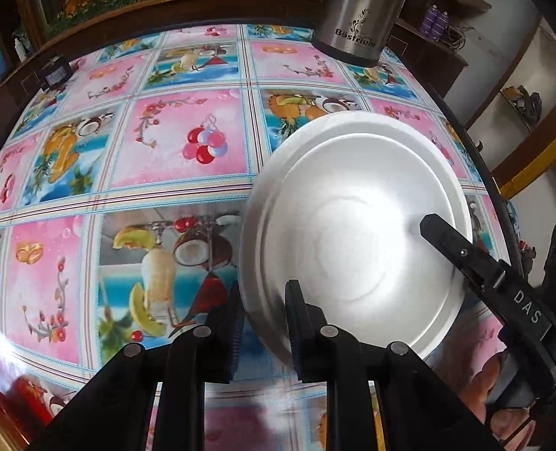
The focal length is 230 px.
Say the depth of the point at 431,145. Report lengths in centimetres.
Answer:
12.6
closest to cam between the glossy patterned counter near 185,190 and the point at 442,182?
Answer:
point at 442,182
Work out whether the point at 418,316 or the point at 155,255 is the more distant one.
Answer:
point at 155,255
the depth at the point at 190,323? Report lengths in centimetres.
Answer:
13.5
